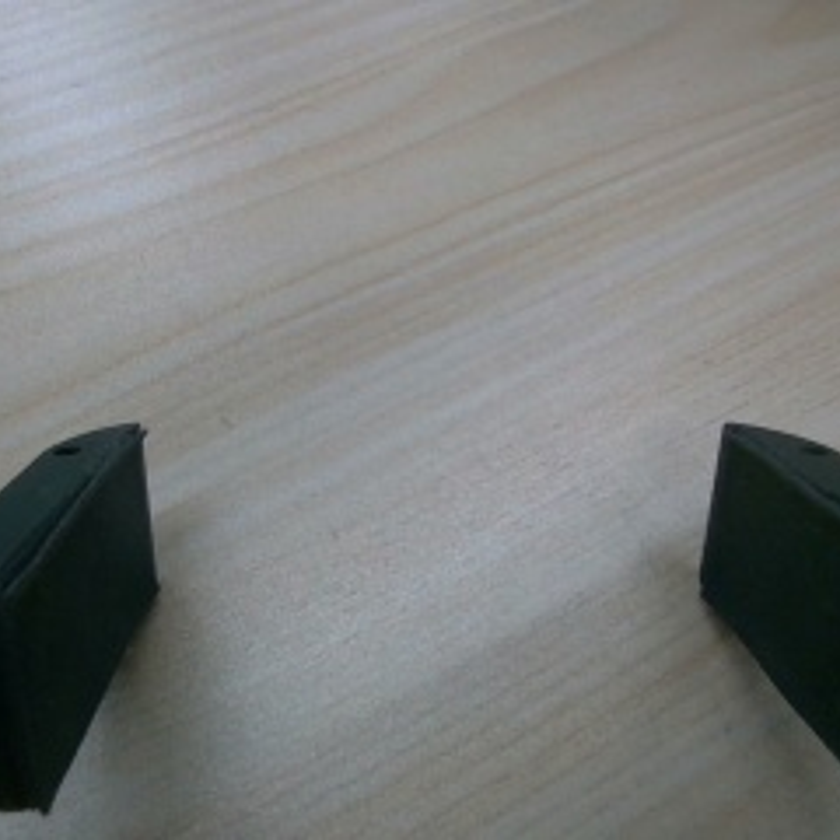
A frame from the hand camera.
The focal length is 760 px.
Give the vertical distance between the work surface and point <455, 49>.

roughly 0.0 cm

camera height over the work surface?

roughly 10.1 cm

